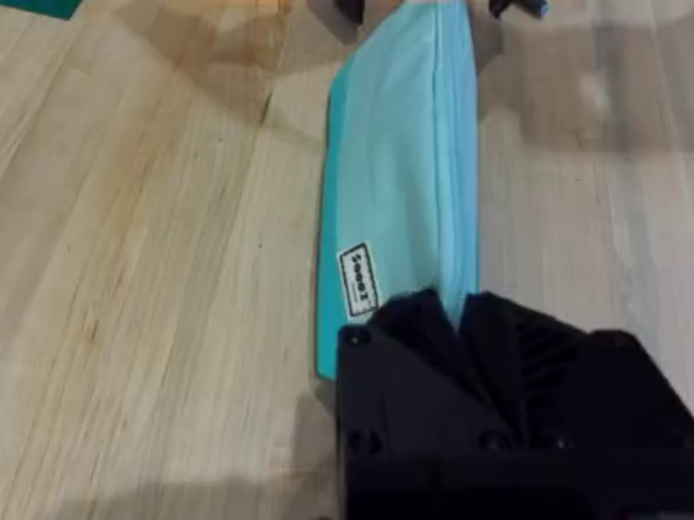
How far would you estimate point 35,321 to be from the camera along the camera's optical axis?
264 millimetres

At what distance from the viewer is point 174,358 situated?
0.263 m

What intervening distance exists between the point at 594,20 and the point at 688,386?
0.288m

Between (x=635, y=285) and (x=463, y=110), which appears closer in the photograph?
(x=463, y=110)

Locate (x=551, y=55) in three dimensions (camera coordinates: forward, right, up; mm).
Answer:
(397, 151, 151)

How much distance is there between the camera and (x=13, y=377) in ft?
0.820

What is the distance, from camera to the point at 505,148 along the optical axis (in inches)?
13.85

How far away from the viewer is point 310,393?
26.4 cm

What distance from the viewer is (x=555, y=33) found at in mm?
410

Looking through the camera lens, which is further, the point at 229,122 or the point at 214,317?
the point at 229,122

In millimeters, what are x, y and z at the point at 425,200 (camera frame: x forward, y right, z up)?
(225, 33, 25)

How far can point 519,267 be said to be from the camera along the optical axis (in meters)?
0.311

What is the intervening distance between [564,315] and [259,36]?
0.274m

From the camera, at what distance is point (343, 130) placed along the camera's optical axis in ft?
0.995

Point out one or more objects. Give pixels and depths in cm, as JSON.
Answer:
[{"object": "bag", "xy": [398, 188], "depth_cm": 24.0}]

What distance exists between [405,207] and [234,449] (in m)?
0.139

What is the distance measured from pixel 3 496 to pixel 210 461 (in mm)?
90

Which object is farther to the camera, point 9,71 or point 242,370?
point 9,71
